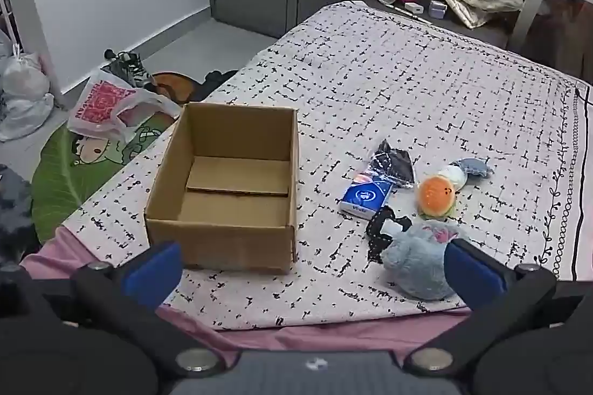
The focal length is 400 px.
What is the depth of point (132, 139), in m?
1.19
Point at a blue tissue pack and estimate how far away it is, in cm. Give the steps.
Location: (368, 192)
Edges: (348, 188), (382, 205)
Span in pixels = √((382 - 348)² + (205 - 188)²) = 38 px
True span ≈ 4.9 cm
Depth = focal length × true span / span in pixels = 400 × 4.9 / 38 = 51.6 cm
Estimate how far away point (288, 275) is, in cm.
43.8
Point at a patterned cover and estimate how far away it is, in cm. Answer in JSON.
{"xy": [365, 75], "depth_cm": 74.4}
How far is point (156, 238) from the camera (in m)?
0.38
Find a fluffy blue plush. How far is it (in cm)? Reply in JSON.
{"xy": [413, 260], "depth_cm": 38.9}
